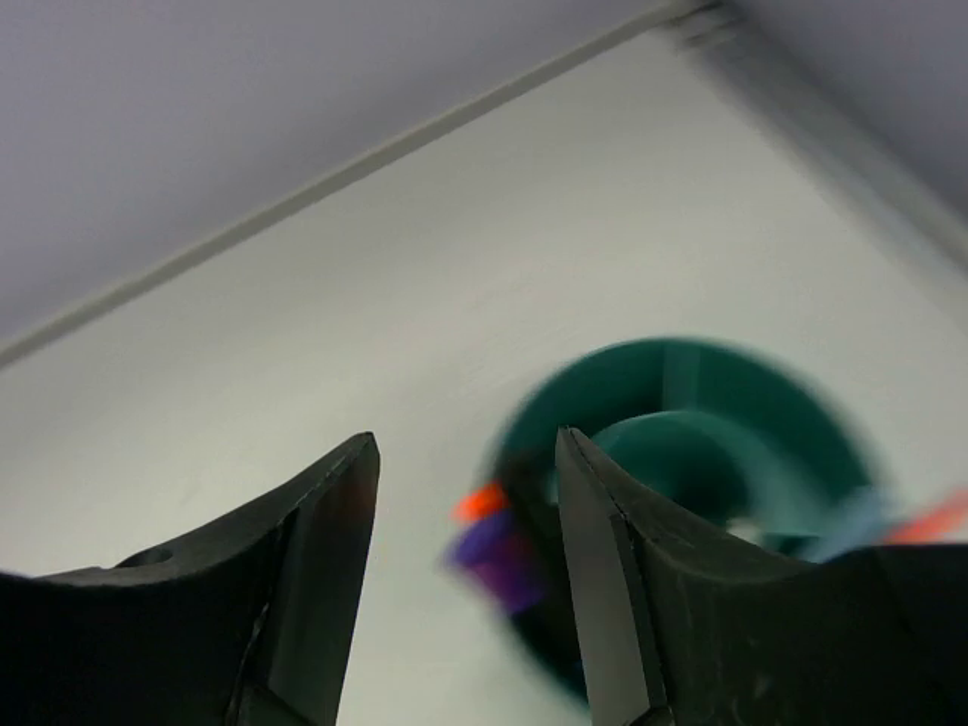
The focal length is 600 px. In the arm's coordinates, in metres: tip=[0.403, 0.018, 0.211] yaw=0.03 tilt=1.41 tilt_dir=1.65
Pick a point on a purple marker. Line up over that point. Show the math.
Purple marker: pixel (499, 560)
Where the gripper would land: (524, 513)
Offset right in the picture ≈ -0.011 m
Offset up in the picture ≈ -0.013 m
Picture right, in the arm's axes = (cos(yaw), sin(yaw)) = (cos(0.03), sin(0.03)) = (1.000, 0.030)
Picture up, in the arm's axes = (-sin(yaw), cos(yaw)) = (-0.030, 1.000)
Move = offset right × picture right + offset up × picture up = -0.011 × (1.000, 0.030) + (-0.013) × (-0.030, 1.000) = (-0.011, -0.013) m
Goal = tip + move = (0.403, 0.018) + (-0.011, -0.013) = (0.392, 0.005) m
Distance to move = √((-0.011)² + (-0.013)²) = 0.017 m
Lined up to begin with (within 0.02 m)? 0.017 < 0.02, so yes
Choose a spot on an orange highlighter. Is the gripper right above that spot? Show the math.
Orange highlighter: pixel (480, 502)
Where the gripper would land: (524, 513)
Offset right in the picture ≈ -0.019 m
Offset up in the picture ≈ 0.009 m
Picture right, in the arm's axes = (cos(yaw), sin(yaw)) = (cos(0.03), sin(0.03)) = (1.000, 0.030)
Picture up, in the arm's axes = (-sin(yaw), cos(yaw)) = (-0.030, 1.000)
Move = offset right × picture right + offset up × picture up = -0.019 × (1.000, 0.030) + 0.009 × (-0.030, 1.000) = (-0.019, 0.008) m
Goal = tip + move = (0.403, 0.018) + (-0.019, 0.008) = (0.384, 0.026) m
Distance to move = √((-0.019)² + 0.008²) = 0.021 m
Lined up (within 0.02 m)? 0.021 ≥ 0.02, so no
